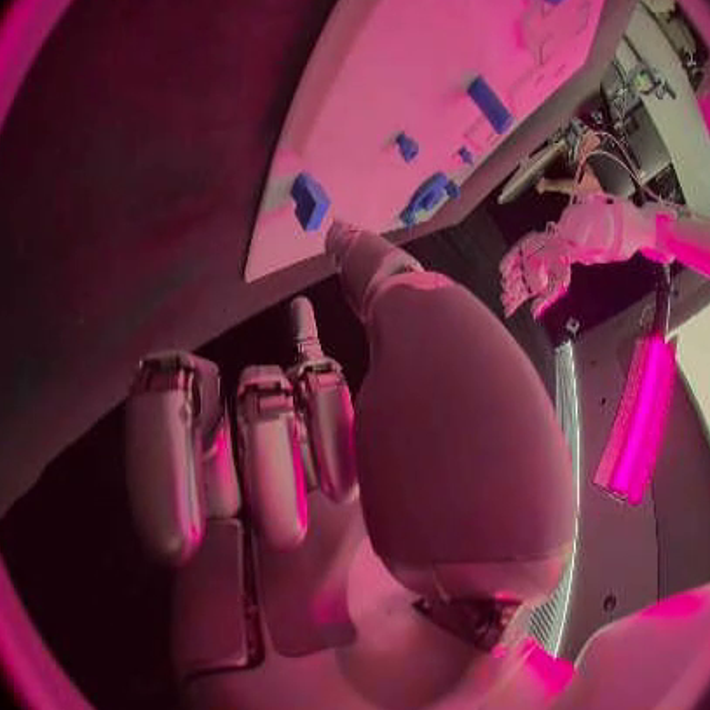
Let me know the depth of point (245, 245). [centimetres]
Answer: Point (245, 245) sits about 16 cm away.
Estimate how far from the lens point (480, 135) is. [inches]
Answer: I'd say 8 in.
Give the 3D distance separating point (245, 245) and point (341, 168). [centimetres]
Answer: Straight line: 8 cm.
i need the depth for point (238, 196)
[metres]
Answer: 0.12 m from the camera.
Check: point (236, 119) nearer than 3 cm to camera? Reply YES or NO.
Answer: NO
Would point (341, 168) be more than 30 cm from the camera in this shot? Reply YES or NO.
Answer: NO
